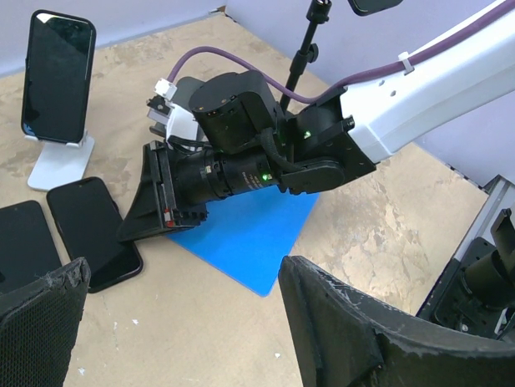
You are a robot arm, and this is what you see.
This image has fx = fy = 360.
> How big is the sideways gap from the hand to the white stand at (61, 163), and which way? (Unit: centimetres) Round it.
20 centimetres left, roughly.
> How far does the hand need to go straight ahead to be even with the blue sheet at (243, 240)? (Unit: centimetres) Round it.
Something like 21 centimetres.
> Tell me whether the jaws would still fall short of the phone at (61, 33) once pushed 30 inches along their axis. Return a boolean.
false
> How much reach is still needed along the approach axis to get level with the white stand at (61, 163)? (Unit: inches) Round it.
12 inches more.
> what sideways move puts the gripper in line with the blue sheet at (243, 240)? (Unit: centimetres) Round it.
Best guess: 5 centimetres right.
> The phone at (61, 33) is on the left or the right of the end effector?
Left, I think.
